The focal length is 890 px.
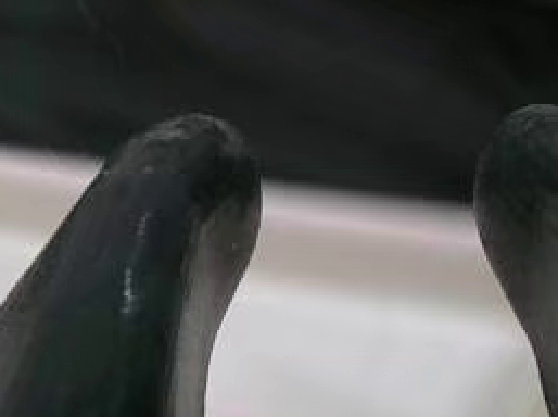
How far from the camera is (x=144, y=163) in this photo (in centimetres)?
8.0

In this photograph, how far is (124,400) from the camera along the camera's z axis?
61mm

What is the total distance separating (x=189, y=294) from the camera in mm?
71

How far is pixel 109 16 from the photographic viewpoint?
11.36 inches

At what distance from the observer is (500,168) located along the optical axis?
0.296 feet

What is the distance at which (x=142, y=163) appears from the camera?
80 millimetres

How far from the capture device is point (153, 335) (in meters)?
0.064
